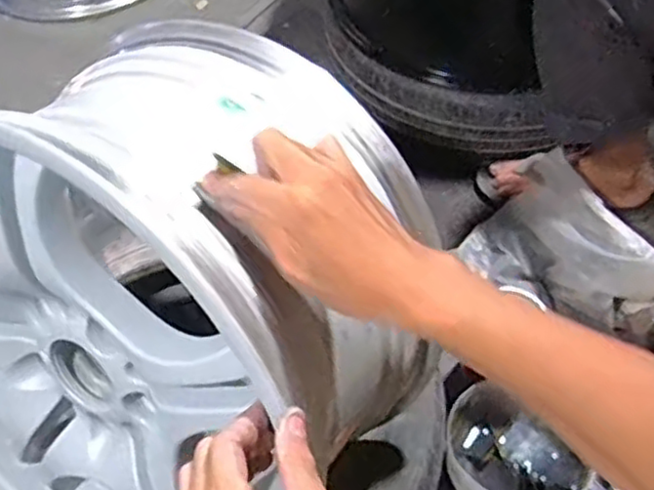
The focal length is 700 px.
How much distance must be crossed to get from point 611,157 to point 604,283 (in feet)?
0.692

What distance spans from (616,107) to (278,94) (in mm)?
507

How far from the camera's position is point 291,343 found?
44.6 centimetres

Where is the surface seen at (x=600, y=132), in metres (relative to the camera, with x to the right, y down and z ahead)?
(0.350, -0.145, 0.908)

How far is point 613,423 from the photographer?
1.275ft

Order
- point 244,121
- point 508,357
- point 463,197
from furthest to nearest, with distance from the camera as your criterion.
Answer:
point 463,197, point 244,121, point 508,357

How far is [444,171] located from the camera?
45.02 inches

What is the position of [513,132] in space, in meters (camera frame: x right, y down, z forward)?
(0.280, -0.170, 1.061)

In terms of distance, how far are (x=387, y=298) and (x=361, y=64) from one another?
0.757 metres

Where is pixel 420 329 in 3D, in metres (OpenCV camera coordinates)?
(0.055, 0.049, 0.415)

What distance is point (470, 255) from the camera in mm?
985

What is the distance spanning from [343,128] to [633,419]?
29.4cm

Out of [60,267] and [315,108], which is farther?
[315,108]

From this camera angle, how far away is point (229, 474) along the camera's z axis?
366 millimetres

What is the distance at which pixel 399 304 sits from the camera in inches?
16.23

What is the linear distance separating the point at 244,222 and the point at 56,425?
37.4cm

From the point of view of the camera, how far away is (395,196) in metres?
0.569

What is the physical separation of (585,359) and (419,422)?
36.5 centimetres

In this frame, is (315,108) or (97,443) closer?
(315,108)

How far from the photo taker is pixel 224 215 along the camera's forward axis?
0.463m

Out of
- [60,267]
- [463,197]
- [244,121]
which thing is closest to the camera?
[60,267]

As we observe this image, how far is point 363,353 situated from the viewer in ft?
1.781

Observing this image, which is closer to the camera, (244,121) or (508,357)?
(508,357)
